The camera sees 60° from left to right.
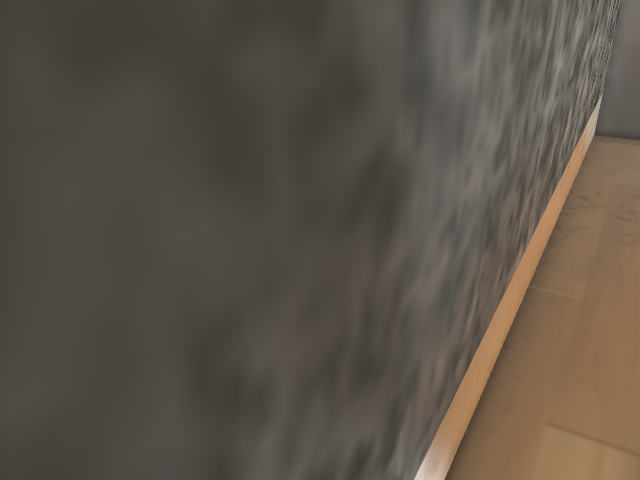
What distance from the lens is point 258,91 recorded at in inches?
5.25

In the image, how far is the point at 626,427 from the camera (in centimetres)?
51.8

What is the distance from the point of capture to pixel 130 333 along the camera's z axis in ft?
0.37

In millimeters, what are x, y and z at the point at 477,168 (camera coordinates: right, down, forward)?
(98, -45, 342)

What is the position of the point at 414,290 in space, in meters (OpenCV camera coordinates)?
(0.048, 0.026, 0.280)

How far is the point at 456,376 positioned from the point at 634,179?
0.77 metres

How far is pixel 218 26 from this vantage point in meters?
0.12

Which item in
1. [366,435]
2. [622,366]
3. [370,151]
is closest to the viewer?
[370,151]

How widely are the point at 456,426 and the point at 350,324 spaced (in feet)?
1.00

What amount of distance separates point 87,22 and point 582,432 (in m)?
0.56

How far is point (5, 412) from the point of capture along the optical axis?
0.302 ft

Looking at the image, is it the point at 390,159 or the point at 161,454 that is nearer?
the point at 161,454

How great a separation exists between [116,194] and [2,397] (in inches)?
1.55

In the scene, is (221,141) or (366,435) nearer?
(221,141)

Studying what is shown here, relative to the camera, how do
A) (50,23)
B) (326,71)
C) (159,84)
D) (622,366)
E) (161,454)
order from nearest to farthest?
(50,23) → (159,84) → (161,454) → (326,71) → (622,366)

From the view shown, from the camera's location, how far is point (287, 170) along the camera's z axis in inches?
5.99

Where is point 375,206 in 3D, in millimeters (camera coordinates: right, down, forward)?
(21, -13, 212)

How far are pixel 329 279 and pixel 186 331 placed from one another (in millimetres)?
71

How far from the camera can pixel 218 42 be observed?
0.12 metres

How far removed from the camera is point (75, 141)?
0.09 meters

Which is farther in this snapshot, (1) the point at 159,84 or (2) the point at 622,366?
(2) the point at 622,366

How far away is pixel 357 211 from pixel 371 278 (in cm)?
3.8

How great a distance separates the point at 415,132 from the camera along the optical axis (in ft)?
0.77
